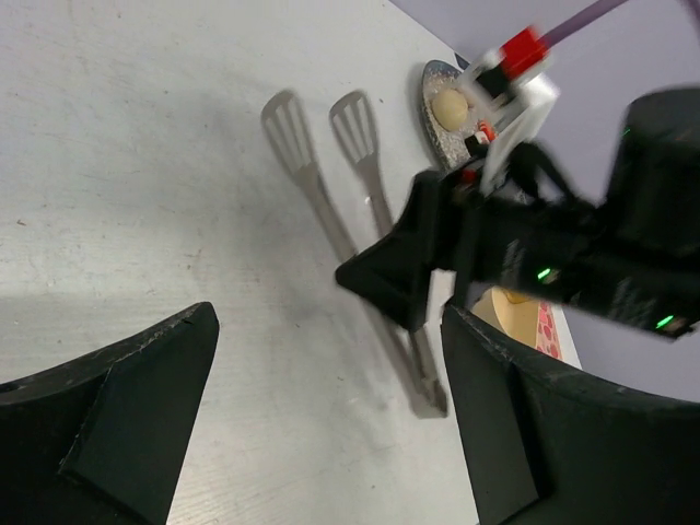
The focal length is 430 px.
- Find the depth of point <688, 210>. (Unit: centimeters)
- 17.4 cm
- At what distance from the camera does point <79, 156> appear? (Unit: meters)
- 0.261 m
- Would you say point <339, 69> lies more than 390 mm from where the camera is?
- Yep
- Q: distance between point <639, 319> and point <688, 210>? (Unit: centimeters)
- 6.4 cm
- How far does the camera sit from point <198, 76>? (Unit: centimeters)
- 34.7 cm
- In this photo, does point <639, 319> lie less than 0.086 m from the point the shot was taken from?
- Nope
